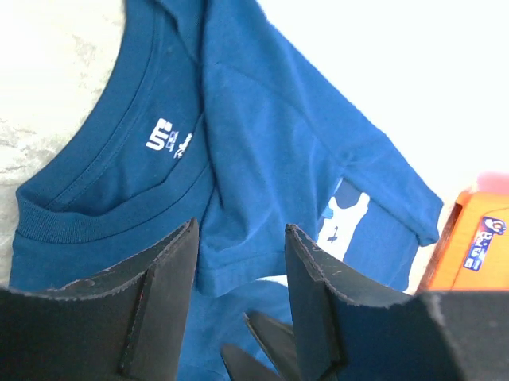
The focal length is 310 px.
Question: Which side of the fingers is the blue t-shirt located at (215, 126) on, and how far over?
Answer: 2.4 cm to the left, approximately.

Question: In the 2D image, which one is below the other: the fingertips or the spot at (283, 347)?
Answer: The spot at (283, 347) appears below the fingertips in the 2D image.

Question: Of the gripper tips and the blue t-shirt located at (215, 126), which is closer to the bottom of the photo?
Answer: The gripper tips are nearer the bottom of the photo than the blue t-shirt located at (215, 126).

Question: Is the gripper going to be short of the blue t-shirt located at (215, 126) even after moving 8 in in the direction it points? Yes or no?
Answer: No

